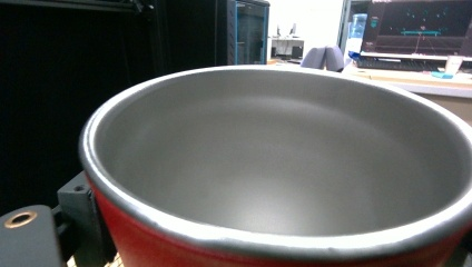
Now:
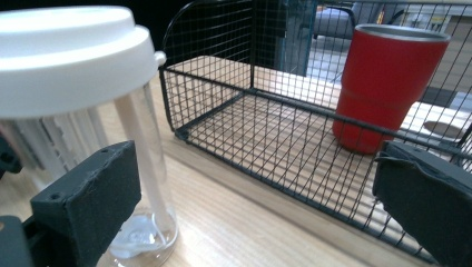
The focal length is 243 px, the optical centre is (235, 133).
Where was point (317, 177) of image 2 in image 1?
out of view
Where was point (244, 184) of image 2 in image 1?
out of view
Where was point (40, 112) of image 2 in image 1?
moved
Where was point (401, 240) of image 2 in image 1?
out of view
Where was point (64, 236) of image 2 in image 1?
on the gripper
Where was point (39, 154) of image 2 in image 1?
moved
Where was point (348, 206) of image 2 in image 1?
out of view
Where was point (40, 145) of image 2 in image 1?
moved
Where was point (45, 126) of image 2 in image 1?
moved
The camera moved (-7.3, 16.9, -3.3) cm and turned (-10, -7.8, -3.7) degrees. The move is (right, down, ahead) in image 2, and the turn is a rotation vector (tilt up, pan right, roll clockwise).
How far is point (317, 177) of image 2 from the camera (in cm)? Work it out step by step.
Same point in image 1: out of view, so can't triangulate
Depth by eye: about 26.9 cm
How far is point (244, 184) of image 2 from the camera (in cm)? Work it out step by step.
Same point in image 1: out of view, so can't triangulate
Depth by eye: about 26.6 cm
